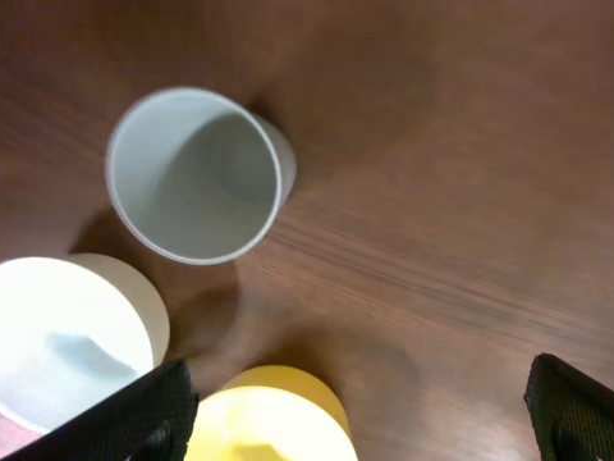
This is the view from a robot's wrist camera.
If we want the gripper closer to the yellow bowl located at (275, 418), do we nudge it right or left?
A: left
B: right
A
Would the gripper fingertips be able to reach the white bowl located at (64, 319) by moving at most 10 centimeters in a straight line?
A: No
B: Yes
A
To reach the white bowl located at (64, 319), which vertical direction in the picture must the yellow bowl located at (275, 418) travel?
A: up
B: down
A
